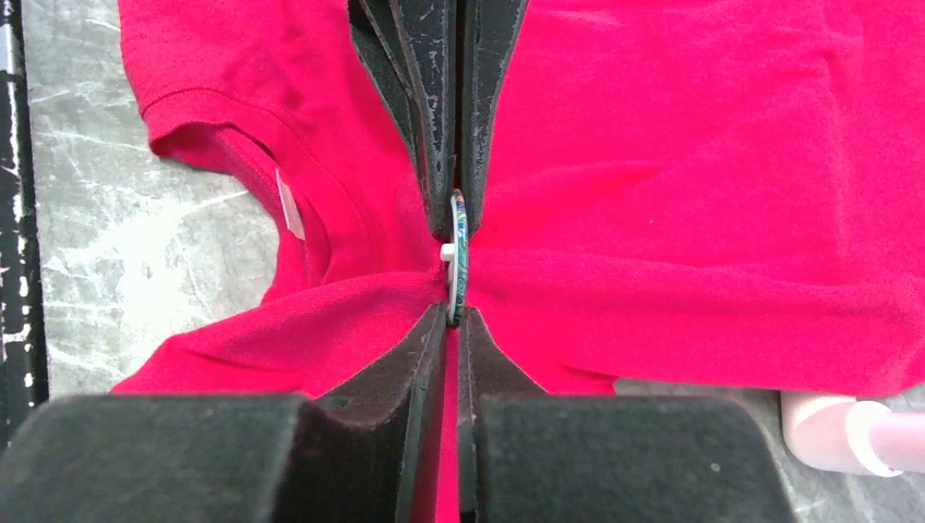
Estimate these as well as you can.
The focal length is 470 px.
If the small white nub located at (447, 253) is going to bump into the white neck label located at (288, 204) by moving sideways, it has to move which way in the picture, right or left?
left
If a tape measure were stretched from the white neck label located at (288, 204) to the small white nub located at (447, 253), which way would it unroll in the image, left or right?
right
